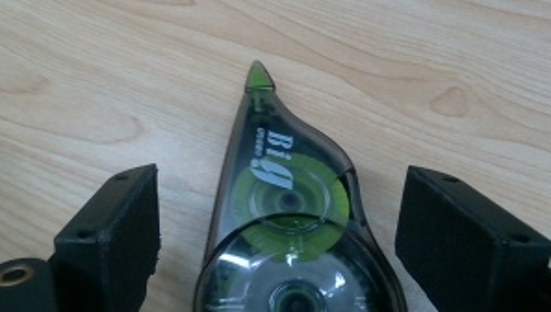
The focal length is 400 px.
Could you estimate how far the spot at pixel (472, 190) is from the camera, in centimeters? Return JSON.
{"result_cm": 8.5}

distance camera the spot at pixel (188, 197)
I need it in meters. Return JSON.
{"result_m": 0.118}

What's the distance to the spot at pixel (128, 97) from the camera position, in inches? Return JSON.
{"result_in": 5.4}

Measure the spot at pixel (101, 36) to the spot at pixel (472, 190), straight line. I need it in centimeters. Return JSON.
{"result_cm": 13.6}

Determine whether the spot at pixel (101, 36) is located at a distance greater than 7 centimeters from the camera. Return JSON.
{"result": true}

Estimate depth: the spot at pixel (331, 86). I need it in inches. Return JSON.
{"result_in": 5.7}

